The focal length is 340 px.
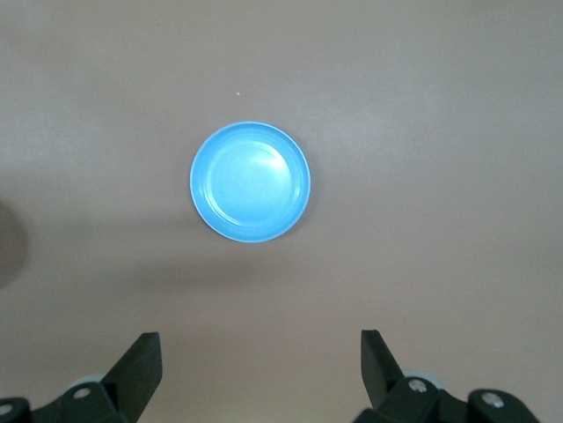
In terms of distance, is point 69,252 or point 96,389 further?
point 69,252

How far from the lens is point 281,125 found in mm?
570

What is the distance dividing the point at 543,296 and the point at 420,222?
27.0 cm

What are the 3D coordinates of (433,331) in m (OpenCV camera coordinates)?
(0.273, 0.217, 0.617)

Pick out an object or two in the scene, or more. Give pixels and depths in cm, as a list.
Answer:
- plate (249, 180): 57.6 cm

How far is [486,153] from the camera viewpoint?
1.890 feet

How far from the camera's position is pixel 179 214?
1.934 ft

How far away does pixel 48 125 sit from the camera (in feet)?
1.865

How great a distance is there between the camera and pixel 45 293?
0.605m

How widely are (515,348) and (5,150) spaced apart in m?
0.972

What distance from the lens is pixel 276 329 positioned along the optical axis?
61.4 centimetres

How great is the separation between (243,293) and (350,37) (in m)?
0.470

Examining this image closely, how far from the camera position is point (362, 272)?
60.3 cm

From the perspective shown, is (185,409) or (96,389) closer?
(96,389)

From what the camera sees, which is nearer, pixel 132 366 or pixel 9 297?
pixel 132 366

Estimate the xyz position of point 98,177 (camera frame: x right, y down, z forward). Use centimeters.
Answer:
(-31.9, -6.1, 58.1)

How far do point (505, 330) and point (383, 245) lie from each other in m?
0.282

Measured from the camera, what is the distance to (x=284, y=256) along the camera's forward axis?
0.599 m
